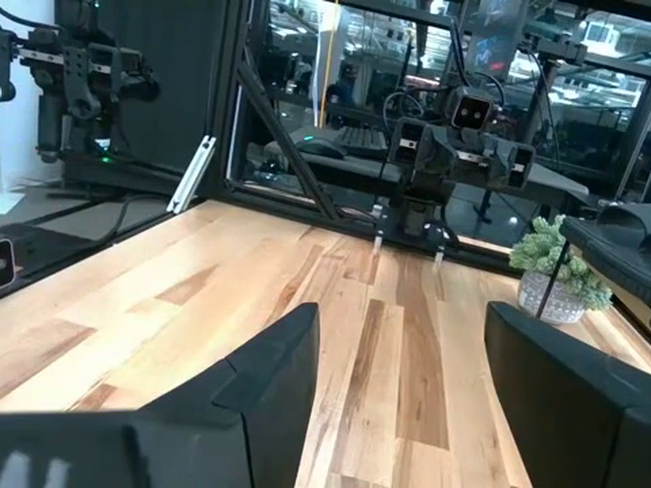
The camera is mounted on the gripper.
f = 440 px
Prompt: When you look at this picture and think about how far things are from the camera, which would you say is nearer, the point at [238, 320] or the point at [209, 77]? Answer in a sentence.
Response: For the point at [238, 320] versus the point at [209, 77], closer to the camera is the point at [238, 320].

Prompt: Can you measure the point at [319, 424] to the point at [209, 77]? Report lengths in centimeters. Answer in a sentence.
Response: The straight-line distance between the point at [319, 424] and the point at [209, 77] is 63.8 centimetres.

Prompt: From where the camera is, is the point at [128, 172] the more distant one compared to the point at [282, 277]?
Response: yes

